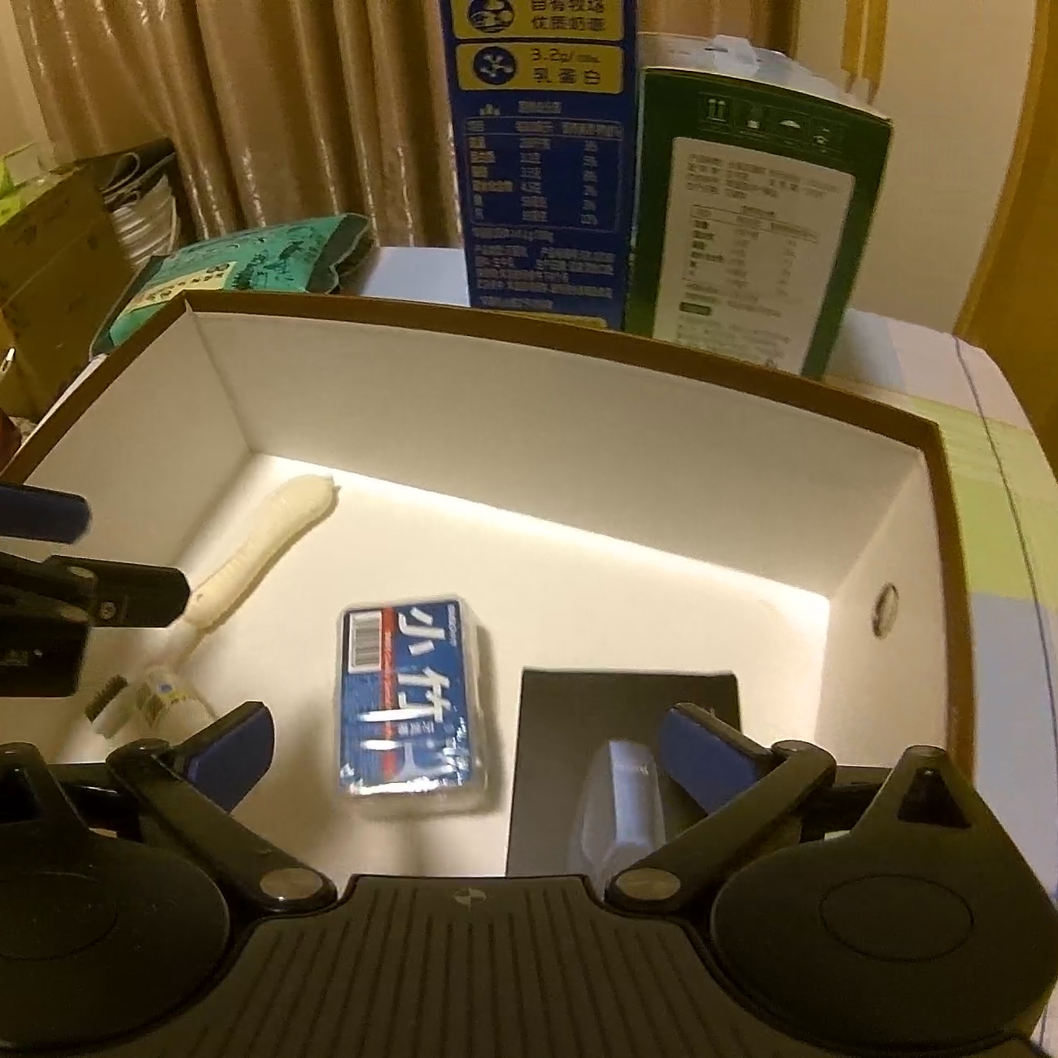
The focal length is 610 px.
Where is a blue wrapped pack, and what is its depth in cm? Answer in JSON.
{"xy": [410, 701], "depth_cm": 21.3}
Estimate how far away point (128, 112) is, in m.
0.994
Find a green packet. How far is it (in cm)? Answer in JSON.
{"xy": [260, 261], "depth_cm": 38.8}
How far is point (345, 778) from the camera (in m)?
0.198
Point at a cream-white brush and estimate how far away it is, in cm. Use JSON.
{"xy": [260, 546], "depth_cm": 28.2}
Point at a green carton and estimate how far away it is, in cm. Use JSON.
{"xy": [756, 229], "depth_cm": 24.3}
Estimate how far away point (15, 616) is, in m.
0.095
